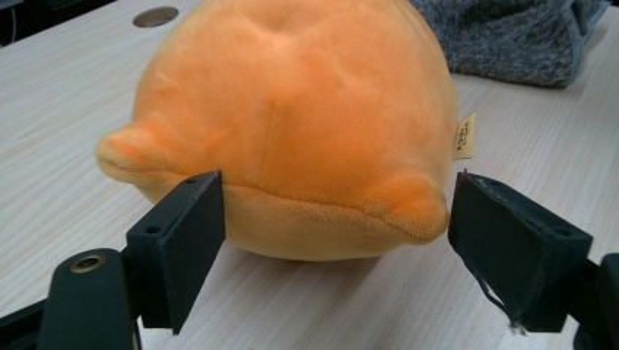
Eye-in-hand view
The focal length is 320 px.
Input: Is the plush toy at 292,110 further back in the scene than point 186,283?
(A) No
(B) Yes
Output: (B) Yes
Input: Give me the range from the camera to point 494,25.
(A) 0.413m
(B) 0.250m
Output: (B) 0.250m
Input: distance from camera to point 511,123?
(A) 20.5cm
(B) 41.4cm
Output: (A) 20.5cm
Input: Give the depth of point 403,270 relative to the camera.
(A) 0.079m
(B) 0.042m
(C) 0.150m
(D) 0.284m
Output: (C) 0.150m
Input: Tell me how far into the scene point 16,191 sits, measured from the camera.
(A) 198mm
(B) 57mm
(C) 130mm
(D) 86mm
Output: (A) 198mm
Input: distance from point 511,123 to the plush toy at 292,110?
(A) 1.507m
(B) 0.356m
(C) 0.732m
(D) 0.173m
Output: (D) 0.173m
